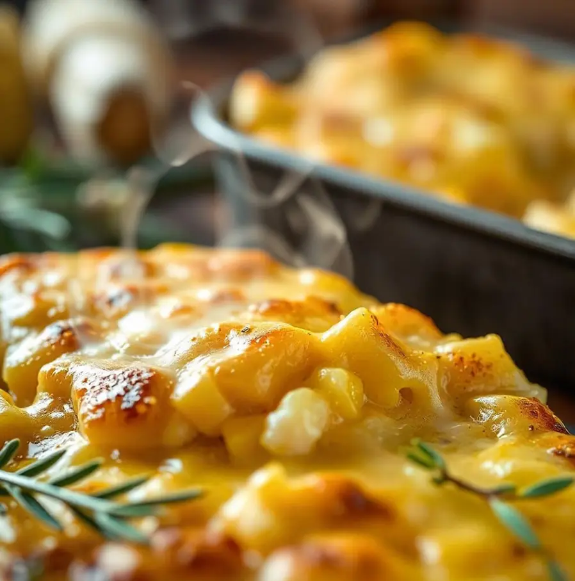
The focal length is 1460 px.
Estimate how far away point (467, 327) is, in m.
0.429
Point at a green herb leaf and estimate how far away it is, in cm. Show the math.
Location: (154, 503)
Endpoints: (109, 513), (203, 491)
Span in pixels = √((203 - 109)² + (513 - 491)²) = 97 px
Physical span ≈ 1.8 cm
Distance = focal length × physical span / span in pixels = 1460 × 1.8 / 97 = 27.1 cm
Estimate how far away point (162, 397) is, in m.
0.291
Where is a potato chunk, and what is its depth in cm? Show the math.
Location: (127, 405)
Endpoints: (69, 377), (193, 435)
Span in pixels = √((193 - 69)² + (435 - 377)²) = 137 px
Physical span ≈ 2.7 cm
Distance = focal length × physical span / span in pixels = 1460 × 2.7 / 137 = 28.8 cm
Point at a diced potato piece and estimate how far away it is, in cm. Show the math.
Location: (253, 365)
Endpoints: (176, 389), (319, 350)
Span in pixels = √((319 - 176)² + (389 - 350)²) = 148 px
Physical span ≈ 3.0 cm
Distance = focal length × physical span / span in pixels = 1460 × 3.0 / 148 = 29.6 cm
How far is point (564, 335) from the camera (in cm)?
40.5
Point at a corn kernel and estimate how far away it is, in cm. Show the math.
Location: (296, 423)
Endpoints: (270, 451), (321, 396)
Span in pixels = √((321 - 270)² + (451 - 396)²) = 75 px
Physical span ≈ 1.4 cm
Distance = focal length × physical span / span in pixels = 1460 × 1.4 / 75 = 27.3 cm
